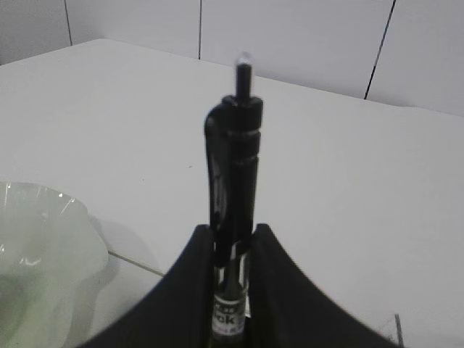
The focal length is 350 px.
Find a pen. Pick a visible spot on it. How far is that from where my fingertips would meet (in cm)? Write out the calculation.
Where the fingertips would meet: pixel (229, 234), depth ~ 12.1 cm
Pen: pixel (233, 123), depth ~ 9.2 cm
Ahead = object depth - fingertip depth = 9.2 - 12.1 = -2.9 cm
Right of the fingertips ~ 0.1 cm
Down from the fingertips ~ -3.5 cm
Straight-line distance = sqrt(ahead**2 + right**2 + down**2) = sqrt((-2.9)**2 + 0.1**2 + (-3.5)**2) = 4.5 cm
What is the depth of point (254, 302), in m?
0.10
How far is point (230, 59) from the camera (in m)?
0.82
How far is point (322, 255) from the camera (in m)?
0.36
